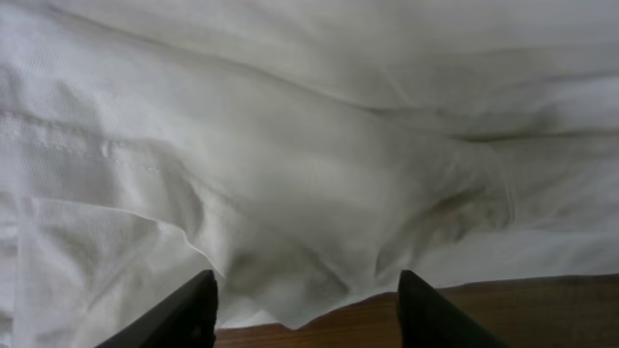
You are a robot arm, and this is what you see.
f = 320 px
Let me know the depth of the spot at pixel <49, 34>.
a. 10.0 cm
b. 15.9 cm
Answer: a.
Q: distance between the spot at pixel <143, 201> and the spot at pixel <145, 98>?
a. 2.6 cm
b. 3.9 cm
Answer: b.
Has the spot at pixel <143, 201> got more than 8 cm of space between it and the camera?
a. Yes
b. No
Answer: a.
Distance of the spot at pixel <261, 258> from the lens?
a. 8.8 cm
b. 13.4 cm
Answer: b.
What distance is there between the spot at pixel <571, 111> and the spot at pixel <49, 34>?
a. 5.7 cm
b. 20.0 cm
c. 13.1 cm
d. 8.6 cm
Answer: b.
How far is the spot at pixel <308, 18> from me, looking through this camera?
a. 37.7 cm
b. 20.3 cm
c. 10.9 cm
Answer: c.
